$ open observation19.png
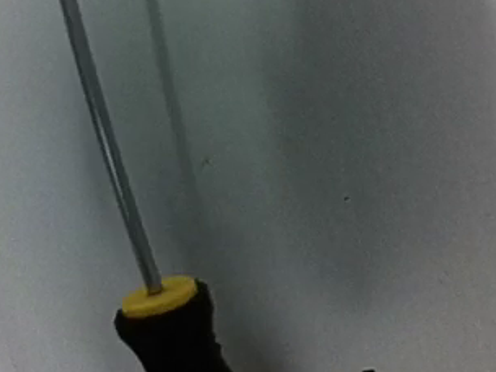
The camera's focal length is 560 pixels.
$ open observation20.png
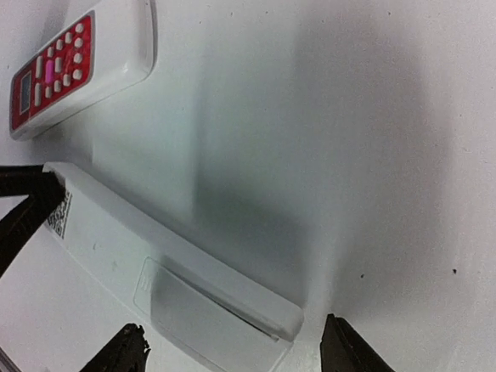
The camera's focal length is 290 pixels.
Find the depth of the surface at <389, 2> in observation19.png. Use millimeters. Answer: Around 109 mm.
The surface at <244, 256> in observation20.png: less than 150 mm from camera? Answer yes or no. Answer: Yes.
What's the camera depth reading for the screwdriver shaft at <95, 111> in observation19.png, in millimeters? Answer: It's 127 mm away.
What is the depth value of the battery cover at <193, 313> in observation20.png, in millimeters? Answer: Maybe 95 mm.
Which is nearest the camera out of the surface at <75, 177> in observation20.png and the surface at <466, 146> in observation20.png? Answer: The surface at <466, 146> in observation20.png is in front.
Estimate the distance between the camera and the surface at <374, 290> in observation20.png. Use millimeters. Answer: Estimated at 93 mm.
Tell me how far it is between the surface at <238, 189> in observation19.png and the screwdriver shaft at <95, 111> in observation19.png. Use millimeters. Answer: Roughly 39 mm in a straight line.
